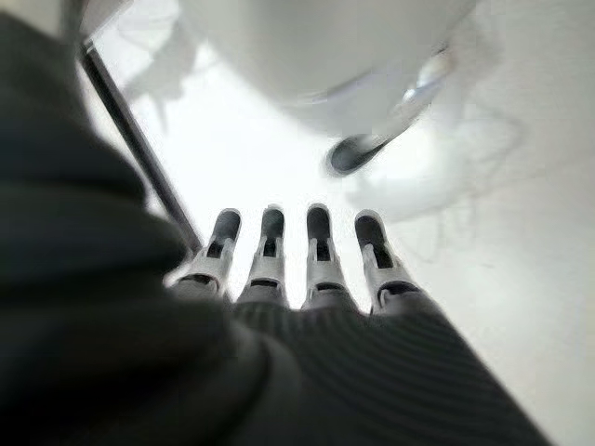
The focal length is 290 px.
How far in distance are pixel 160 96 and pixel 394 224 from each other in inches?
23.97

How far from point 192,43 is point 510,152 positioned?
669 millimetres

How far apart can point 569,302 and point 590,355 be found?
127 millimetres

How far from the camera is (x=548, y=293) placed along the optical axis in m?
0.569

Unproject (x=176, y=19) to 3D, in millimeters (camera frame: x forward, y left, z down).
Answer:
(656, 222, -411)

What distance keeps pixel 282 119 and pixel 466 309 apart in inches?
21.86

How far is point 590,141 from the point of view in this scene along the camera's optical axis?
0.503m

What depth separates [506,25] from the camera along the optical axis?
49.2cm

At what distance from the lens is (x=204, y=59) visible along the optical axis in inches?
25.96

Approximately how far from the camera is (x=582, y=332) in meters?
0.575

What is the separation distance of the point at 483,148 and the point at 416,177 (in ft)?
0.382

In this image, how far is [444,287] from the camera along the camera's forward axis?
0.620m

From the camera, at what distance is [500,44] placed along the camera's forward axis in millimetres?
500

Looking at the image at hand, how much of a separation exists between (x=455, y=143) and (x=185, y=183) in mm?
594

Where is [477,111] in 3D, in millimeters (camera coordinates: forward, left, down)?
(526, -352, -165)

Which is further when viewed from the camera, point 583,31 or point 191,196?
point 191,196

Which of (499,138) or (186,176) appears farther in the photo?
(186,176)

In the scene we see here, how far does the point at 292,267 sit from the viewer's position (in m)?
0.721

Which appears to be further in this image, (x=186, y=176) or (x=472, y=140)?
(x=186, y=176)

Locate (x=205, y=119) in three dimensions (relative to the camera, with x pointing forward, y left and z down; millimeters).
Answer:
(687, 167, -202)

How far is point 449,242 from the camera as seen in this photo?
59.2 centimetres
